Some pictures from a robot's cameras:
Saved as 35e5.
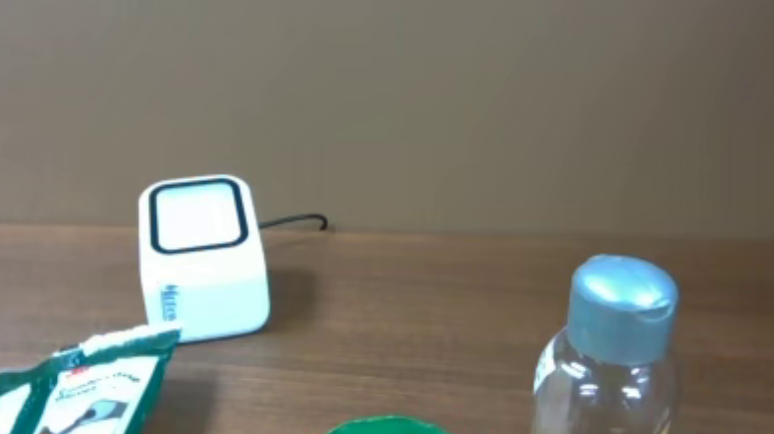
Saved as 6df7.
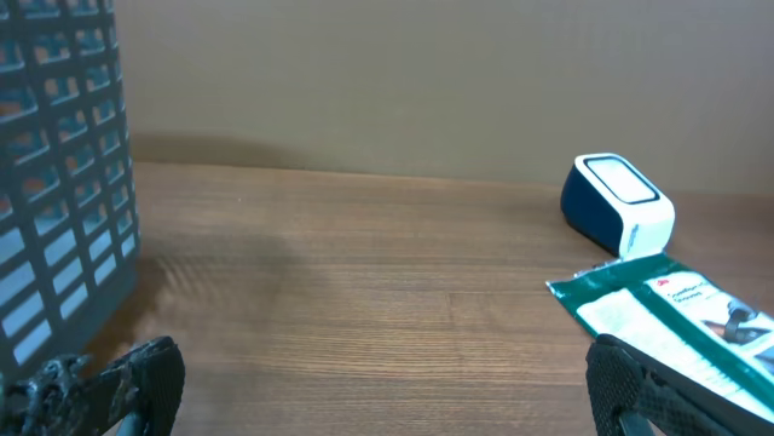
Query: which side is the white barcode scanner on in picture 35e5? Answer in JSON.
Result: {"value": "left"}
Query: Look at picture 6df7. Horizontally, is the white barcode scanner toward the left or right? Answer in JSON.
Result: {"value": "right"}
